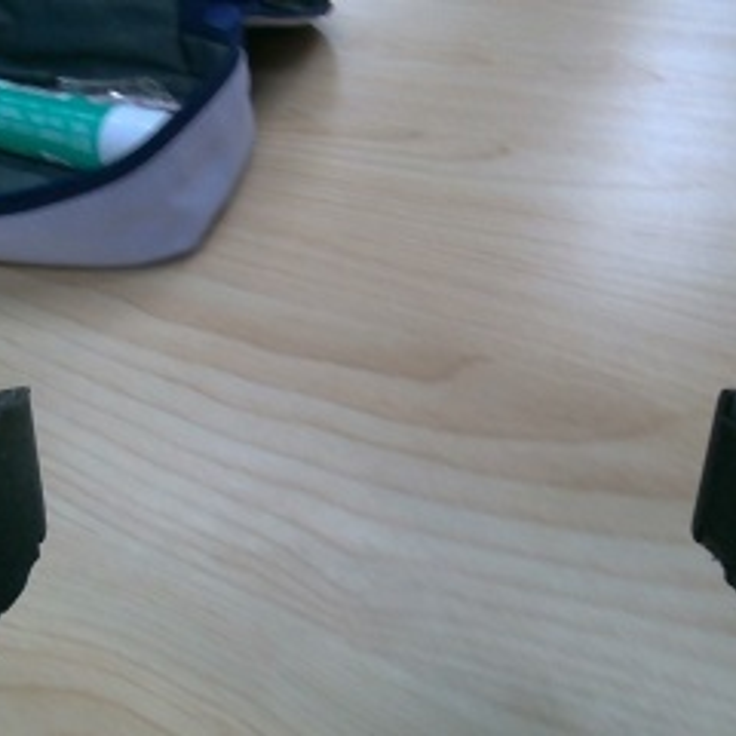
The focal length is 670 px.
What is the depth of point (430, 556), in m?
0.154
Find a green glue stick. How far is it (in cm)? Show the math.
Position in the image: (75, 130)
Edges: (49, 156), (61, 93)
Apparent size = √((61 − 49)² + (156 − 93)²) = 64 px
Actual size ≈ 2.3 cm
Depth = focal length × actual size ÷ apparent size = 670 × 2.3 ÷ 64 = 24.1 cm
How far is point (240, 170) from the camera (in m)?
0.225
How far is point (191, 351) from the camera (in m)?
0.198
